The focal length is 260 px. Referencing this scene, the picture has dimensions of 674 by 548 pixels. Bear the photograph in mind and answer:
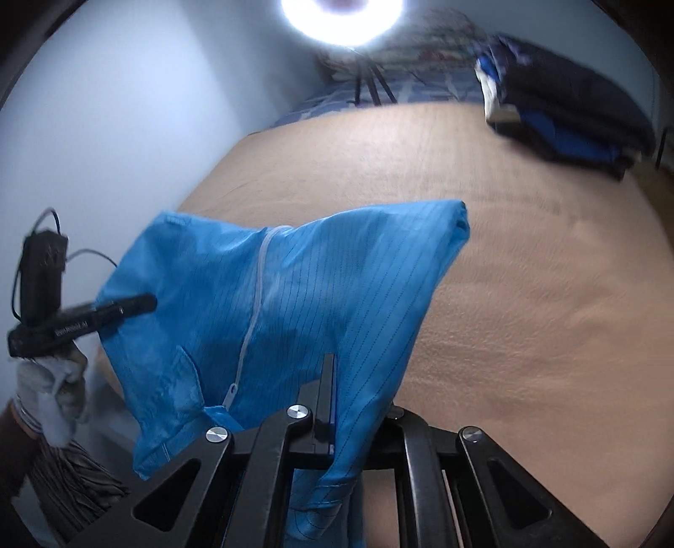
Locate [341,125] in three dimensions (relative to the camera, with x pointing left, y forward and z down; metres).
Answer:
(-0.011, 0.482, -0.357)

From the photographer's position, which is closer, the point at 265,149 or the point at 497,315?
the point at 497,315

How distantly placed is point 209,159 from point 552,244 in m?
0.752

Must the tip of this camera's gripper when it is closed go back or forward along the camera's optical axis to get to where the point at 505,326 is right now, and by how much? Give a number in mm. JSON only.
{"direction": "forward", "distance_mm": 52}

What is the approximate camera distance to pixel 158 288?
0.193 meters

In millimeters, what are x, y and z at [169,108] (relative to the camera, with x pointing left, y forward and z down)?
(408, 423, -448)

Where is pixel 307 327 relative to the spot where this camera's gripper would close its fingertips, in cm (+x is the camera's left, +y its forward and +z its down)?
(1.6, 0.7, -1.7)

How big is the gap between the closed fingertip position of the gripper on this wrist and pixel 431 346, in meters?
0.100

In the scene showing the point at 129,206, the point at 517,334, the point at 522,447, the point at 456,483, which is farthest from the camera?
the point at 129,206

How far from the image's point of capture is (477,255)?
223 millimetres

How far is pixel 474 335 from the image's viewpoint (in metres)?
0.186

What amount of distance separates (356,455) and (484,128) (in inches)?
19.70

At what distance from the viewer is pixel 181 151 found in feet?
1.637

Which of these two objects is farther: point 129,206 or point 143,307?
point 129,206

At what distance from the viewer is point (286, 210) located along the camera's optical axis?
35.2 centimetres

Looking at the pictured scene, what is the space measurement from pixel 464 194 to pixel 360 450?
0.290m

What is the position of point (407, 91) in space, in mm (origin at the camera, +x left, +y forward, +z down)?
(-207, 573, -580)

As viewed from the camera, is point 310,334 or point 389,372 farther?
point 310,334

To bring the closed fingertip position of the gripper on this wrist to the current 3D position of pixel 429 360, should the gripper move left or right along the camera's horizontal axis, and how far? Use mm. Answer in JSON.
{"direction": "right", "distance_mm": 72}

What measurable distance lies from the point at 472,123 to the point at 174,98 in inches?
26.71

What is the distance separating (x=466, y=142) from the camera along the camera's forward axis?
1.055ft

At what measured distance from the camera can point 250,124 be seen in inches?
26.56

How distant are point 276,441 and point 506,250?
9.83 inches

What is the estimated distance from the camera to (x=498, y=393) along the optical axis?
0.157 meters

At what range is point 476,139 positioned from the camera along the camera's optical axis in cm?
32.1

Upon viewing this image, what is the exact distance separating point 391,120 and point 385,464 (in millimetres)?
544

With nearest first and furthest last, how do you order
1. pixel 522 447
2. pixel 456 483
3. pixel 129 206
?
pixel 456 483, pixel 522 447, pixel 129 206
